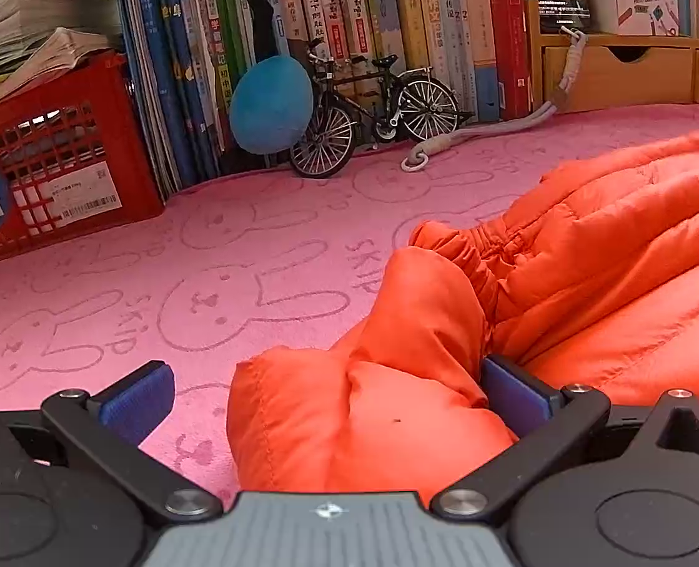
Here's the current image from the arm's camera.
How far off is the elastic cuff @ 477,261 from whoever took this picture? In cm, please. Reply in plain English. In camera coordinates, the elastic cuff @ 477,261 has a depth of 14.5 cm.
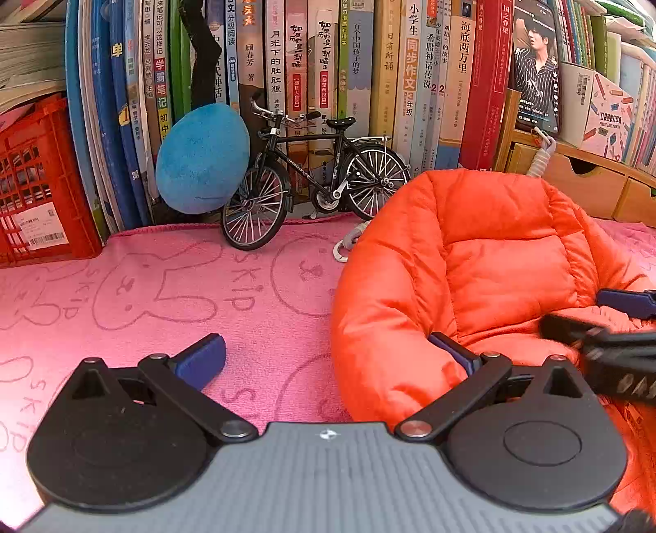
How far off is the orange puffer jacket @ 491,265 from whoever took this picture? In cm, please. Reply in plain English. In camera coordinates, the orange puffer jacket @ 491,265 has a depth of 16.3 cm.
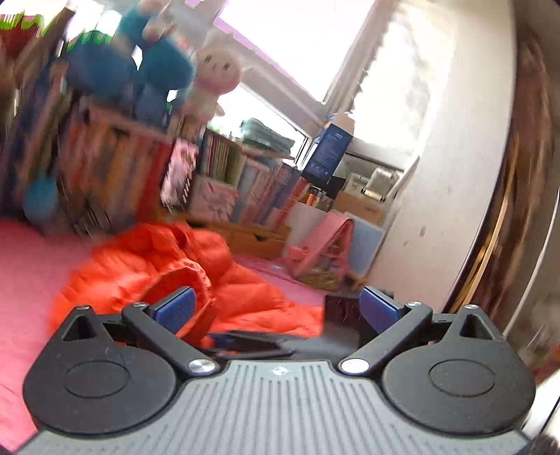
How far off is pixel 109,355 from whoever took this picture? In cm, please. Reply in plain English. In camera coordinates, pixel 109,355 has a depth of 5.3 cm.
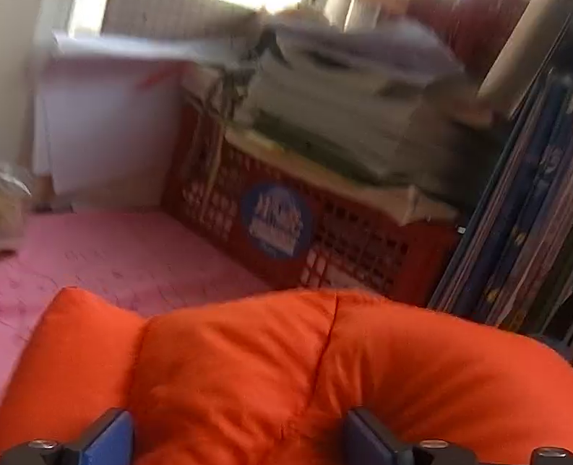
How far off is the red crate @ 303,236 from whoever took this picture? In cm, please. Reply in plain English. In camera coordinates, the red crate @ 303,236 has a depth of 53.2 cm.
